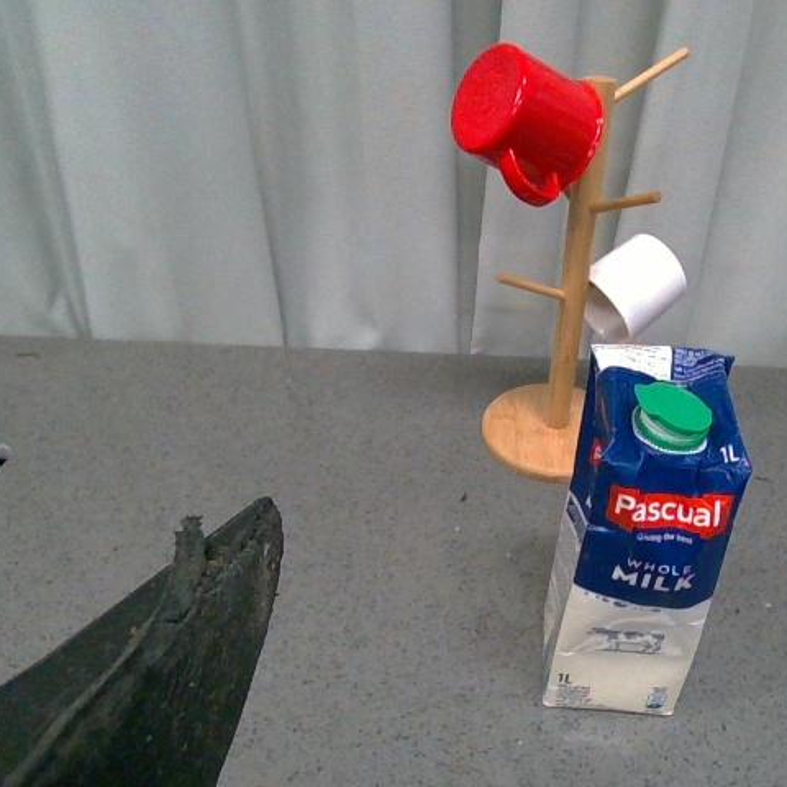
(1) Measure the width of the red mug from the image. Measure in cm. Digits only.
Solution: 6.5
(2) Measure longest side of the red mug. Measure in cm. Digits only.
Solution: 9.3
